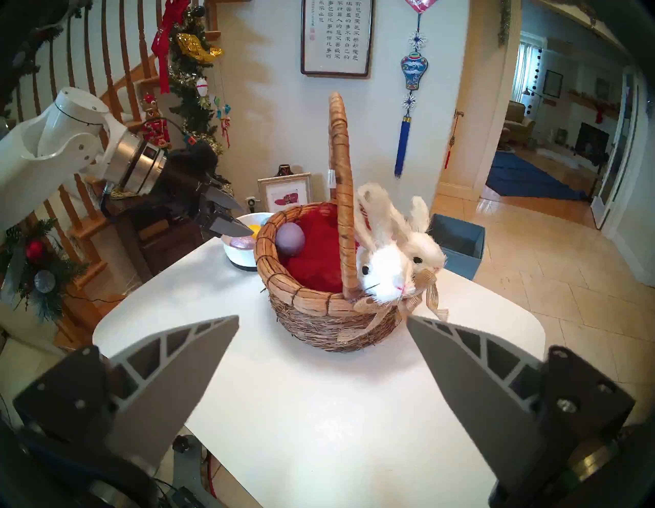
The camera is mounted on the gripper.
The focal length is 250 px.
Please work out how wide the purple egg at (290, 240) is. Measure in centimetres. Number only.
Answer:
4.0
